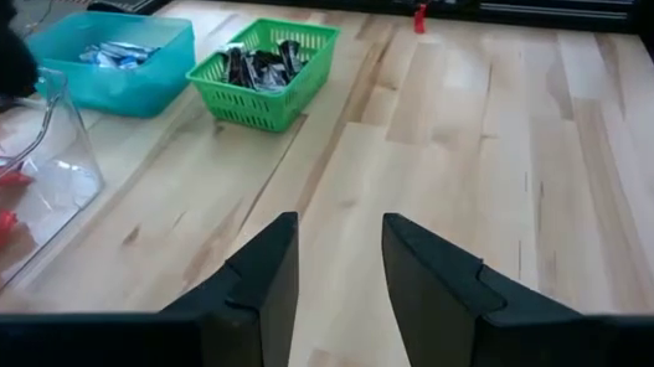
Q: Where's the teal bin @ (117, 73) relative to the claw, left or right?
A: Left
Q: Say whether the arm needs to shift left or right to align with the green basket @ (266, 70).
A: Left
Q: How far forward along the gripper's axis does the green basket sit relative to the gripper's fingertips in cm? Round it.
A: 35 cm
